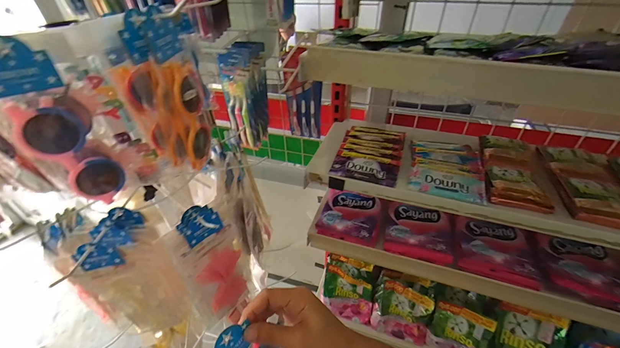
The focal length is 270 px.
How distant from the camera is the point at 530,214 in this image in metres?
0.394

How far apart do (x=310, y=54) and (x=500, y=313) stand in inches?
29.79

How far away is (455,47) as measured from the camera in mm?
319

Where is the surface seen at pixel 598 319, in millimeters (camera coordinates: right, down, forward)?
(477, 240, 453)

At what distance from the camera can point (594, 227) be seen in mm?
377

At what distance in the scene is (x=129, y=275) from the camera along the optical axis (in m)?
0.370

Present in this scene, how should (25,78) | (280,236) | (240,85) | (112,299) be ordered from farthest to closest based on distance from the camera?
(280,236) > (240,85) > (112,299) > (25,78)

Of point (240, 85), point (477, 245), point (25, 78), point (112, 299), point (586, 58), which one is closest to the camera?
point (25, 78)

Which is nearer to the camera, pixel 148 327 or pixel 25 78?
pixel 25 78

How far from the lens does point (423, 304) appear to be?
69.4cm

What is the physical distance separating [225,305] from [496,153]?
54.1cm

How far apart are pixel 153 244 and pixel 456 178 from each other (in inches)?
18.43

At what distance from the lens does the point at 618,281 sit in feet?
1.498

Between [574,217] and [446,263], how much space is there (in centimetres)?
19.4

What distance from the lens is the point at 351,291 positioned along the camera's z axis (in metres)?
0.765

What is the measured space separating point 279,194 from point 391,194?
740 mm

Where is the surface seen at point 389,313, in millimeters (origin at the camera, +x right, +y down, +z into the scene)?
(217, 381, 747)

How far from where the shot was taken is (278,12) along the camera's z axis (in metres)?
0.523

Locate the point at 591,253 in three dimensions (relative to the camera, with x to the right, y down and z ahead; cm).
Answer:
(51.1, 14.5, 49.9)

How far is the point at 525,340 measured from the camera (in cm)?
66.0

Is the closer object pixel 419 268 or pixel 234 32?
pixel 419 268

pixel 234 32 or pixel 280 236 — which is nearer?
pixel 234 32

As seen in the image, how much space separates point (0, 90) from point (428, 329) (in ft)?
2.893
